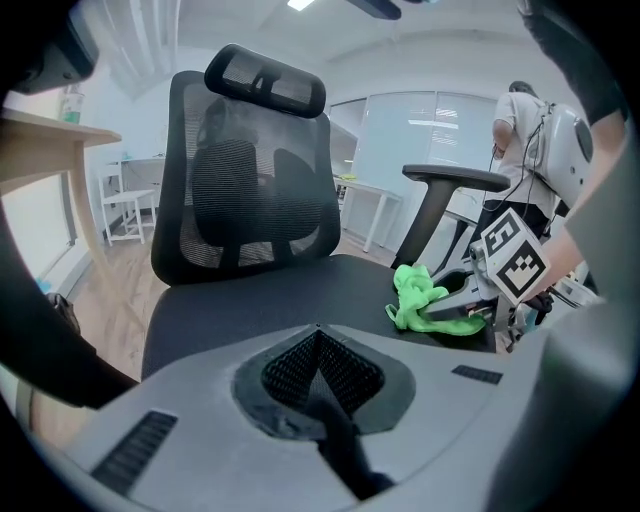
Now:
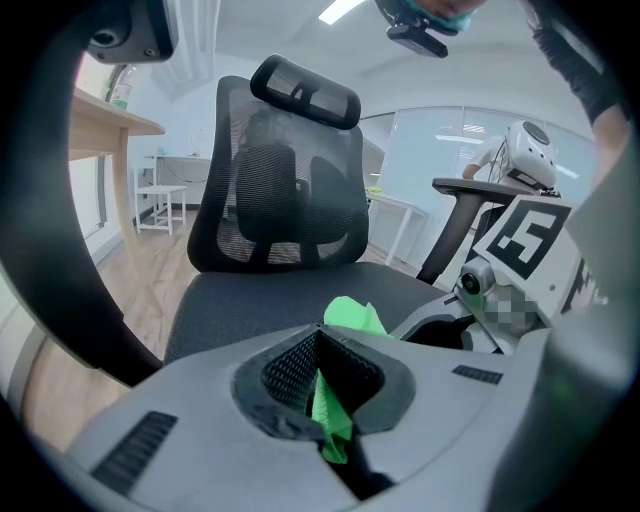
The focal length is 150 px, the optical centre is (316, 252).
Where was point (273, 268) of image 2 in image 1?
[245, 271]
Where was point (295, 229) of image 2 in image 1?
[262, 228]
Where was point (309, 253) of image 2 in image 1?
[281, 251]
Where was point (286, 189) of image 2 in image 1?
[249, 187]
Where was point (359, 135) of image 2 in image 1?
[326, 123]
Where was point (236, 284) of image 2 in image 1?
[205, 294]
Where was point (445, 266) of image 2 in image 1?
[420, 252]
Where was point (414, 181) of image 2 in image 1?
[387, 166]
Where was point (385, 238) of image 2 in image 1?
[362, 224]
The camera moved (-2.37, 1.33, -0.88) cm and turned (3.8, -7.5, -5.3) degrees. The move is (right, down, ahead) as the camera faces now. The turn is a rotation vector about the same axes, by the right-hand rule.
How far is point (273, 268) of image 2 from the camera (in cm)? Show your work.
Match in image 1: (245, 271)
Lens distortion: small
With the camera's turn undone = (245, 271) rotated by (-3.8, 7.5, 5.3) degrees = (265, 274)
Shift in x = 265 - 273 = -8 px, too small to triangulate
Depth ~ 37.2 cm
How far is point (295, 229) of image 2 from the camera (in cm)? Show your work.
Match in image 1: (262, 228)
Lens distortion: small
With the camera's turn undone = (262, 228) rotated by (-3.8, 7.5, 5.3) degrees = (286, 235)
Shift in x = 286 - 295 = -9 px, too small to triangulate
Depth ~ 37.1 cm
